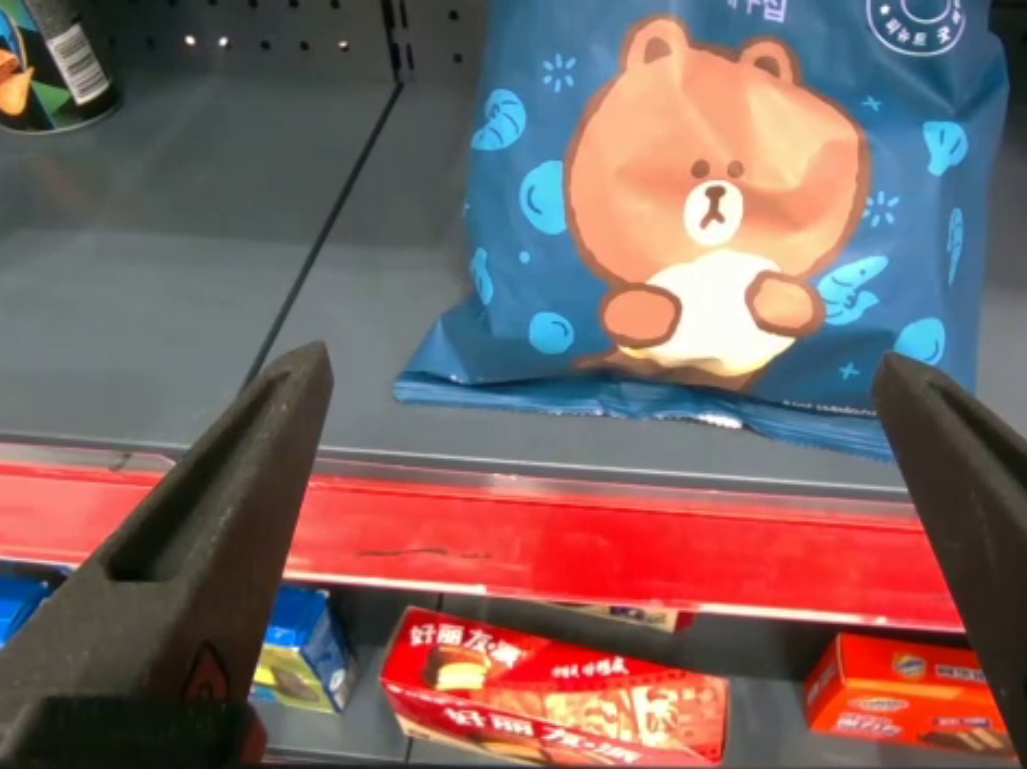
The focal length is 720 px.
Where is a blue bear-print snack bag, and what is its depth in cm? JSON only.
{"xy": [734, 196], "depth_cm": 17.4}
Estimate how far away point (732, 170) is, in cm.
17.2
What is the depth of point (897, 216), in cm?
17.9
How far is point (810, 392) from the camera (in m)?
0.203
